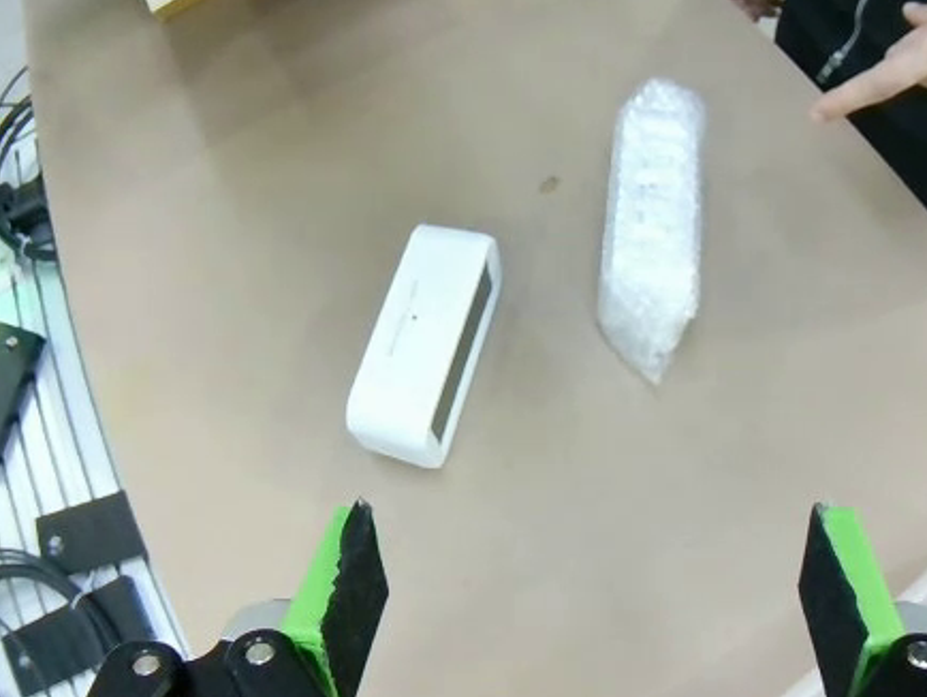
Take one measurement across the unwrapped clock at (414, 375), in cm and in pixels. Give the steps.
Physical size: about 13.8 cm
Endpoints: (388, 457), (463, 230)
Apparent size = sqrt((463 - 388)^2 + (457 - 230)^2) = 239 px
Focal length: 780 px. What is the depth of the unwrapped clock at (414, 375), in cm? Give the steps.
Depth = focal length * physical size / apparent size = 780 * 13.8 / 239 = 45.0 cm
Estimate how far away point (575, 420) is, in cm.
47.7
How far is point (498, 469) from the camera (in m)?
0.464
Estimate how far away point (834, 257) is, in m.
0.528
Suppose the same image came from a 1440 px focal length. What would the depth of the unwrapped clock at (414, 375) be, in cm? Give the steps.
Depth = focal length * physical size / apparent size = 1440 * 13.8 / 239 = 83.1 cm
